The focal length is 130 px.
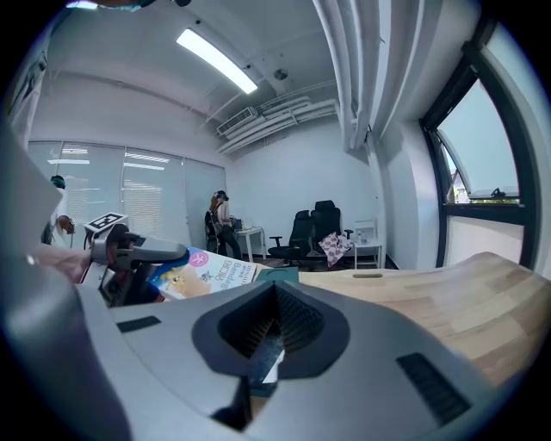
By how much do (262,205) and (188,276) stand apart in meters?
2.846

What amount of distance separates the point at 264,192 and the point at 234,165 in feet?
4.183

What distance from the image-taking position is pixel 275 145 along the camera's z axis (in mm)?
2770

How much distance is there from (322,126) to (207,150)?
8.736 feet

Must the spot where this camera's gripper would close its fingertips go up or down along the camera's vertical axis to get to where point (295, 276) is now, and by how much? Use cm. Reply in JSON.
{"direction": "down", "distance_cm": 14.8}

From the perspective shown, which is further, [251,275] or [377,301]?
[377,301]

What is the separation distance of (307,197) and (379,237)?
4.709 ft

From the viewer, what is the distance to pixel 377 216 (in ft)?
5.577

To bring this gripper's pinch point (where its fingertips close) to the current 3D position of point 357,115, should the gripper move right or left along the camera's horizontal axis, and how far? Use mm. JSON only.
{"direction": "right", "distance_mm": 964}

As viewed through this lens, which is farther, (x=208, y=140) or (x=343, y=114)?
(x=208, y=140)

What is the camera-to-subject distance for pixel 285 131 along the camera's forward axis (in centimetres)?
263.7

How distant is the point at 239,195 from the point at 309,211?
1.811 m

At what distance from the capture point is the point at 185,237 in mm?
2215

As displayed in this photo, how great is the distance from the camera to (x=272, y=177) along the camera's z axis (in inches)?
110.93

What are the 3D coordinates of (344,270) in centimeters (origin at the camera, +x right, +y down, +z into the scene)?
(31.3, 23.9, 52.4)

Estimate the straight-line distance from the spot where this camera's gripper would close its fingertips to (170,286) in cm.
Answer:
13.4

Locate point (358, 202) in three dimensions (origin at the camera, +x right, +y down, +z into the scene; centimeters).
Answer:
(147.1, -26.8, 207.2)

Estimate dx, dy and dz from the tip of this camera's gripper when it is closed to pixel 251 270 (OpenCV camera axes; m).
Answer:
(-0.027, 0.023, 0.071)

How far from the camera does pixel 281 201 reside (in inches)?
108.23

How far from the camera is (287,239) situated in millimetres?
2737

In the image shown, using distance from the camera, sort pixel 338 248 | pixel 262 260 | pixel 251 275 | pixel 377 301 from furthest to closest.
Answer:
pixel 262 260 → pixel 338 248 → pixel 377 301 → pixel 251 275

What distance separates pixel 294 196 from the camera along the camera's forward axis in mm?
2609

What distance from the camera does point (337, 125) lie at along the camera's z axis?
210.0cm

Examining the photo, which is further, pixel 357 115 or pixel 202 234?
pixel 202 234

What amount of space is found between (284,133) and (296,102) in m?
0.773

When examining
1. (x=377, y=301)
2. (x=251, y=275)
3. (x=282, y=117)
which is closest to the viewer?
(x=251, y=275)

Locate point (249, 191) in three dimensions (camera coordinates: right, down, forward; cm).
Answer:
(-63.9, -64.3, 311.1)
